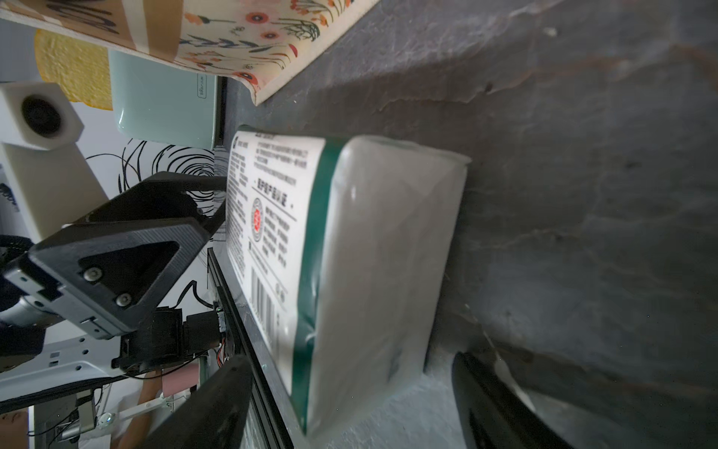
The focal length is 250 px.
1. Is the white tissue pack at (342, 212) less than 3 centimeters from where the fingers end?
no
